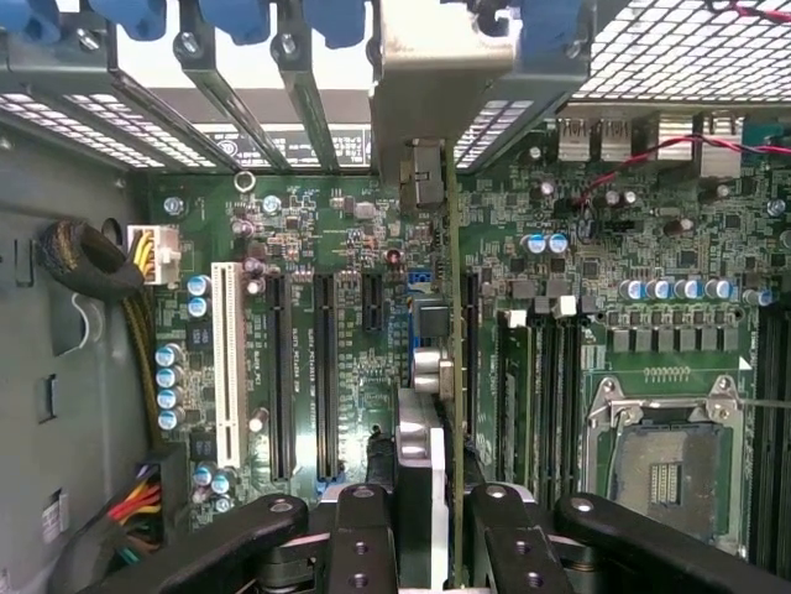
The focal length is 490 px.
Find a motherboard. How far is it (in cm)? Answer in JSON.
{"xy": [606, 316], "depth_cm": 22.0}
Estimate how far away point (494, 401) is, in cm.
21.9
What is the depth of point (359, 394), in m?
0.22
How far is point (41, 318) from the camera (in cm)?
15.0
